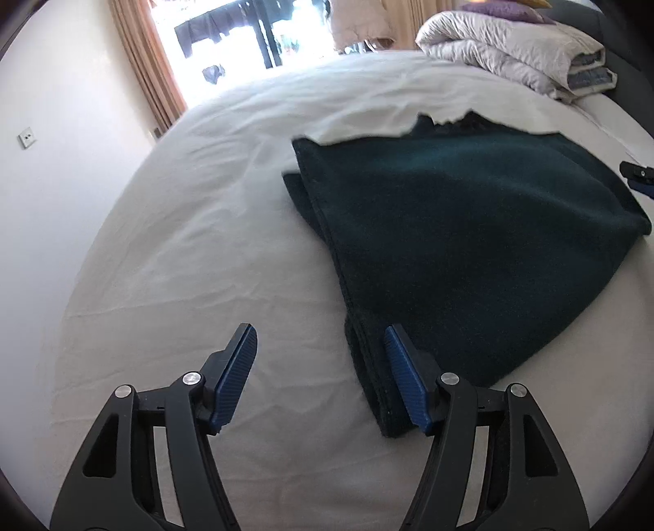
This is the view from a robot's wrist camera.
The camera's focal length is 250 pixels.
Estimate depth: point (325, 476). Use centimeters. 10.7 cm
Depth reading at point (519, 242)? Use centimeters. 15.6 cm
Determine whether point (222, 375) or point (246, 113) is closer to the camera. point (222, 375)
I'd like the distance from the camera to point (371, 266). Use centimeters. 16.4 cm
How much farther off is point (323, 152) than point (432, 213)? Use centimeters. 8.2 cm
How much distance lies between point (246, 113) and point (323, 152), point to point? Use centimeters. 36.2 cm
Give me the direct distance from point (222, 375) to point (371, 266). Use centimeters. 11.6 cm
